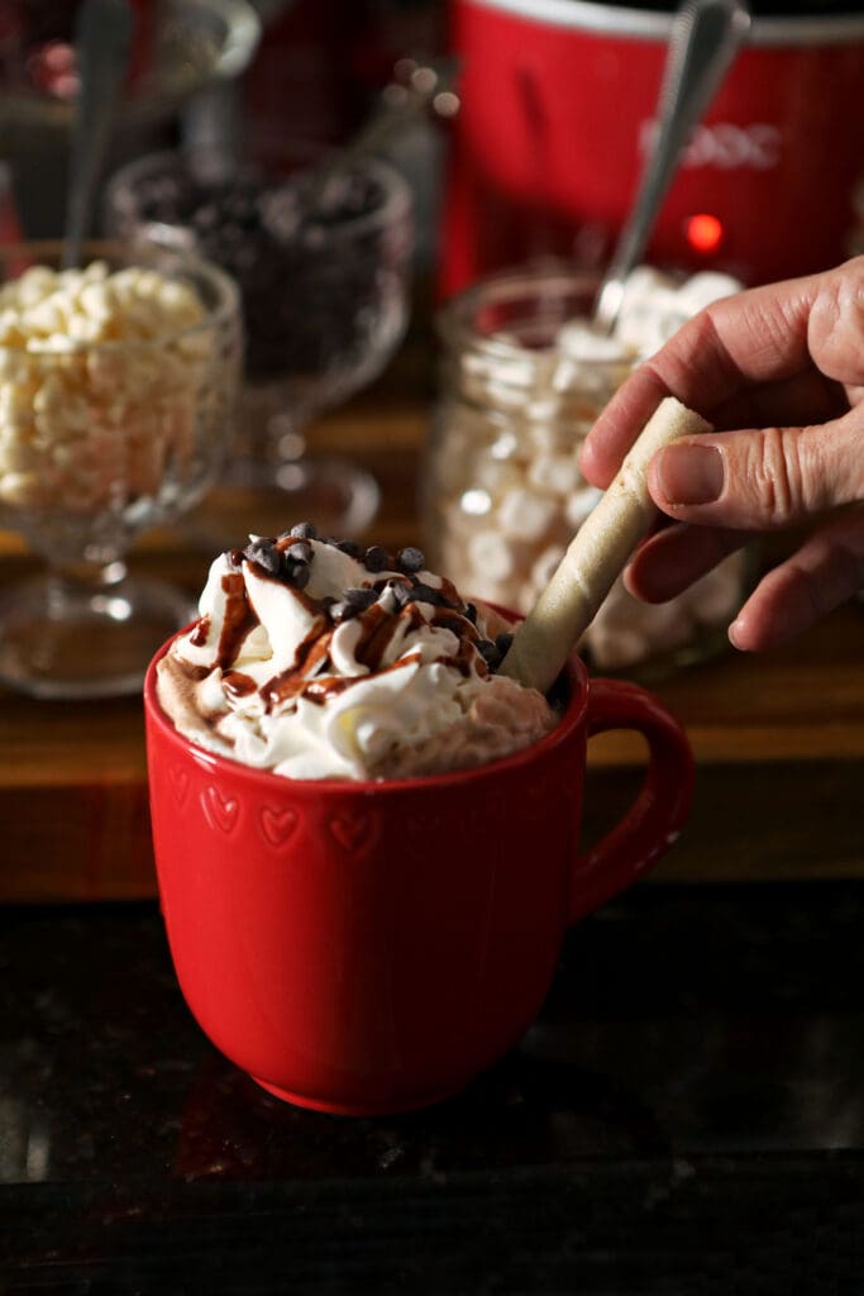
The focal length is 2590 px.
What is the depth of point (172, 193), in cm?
87.4
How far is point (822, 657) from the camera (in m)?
0.78
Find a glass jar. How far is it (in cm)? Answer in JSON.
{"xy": [535, 468], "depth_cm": 74.1}
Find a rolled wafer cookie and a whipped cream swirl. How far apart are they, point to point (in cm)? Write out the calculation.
Rolled wafer cookie: at (595, 554), depth ≈ 61.3 cm
Whipped cream swirl: at (344, 667), depth ≈ 57.3 cm
Difference across the image ≈ 6.3 cm
Depth difference = 61.3 - 57.3 = 4.0 cm
Total distance = sqrt(difference across the image^2 + depth difference^2) = sqrt(6.3^2 + 4.0^2) = 7.5 cm
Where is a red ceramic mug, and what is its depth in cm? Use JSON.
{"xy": [392, 899], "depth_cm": 57.4}
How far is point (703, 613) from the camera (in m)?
0.76
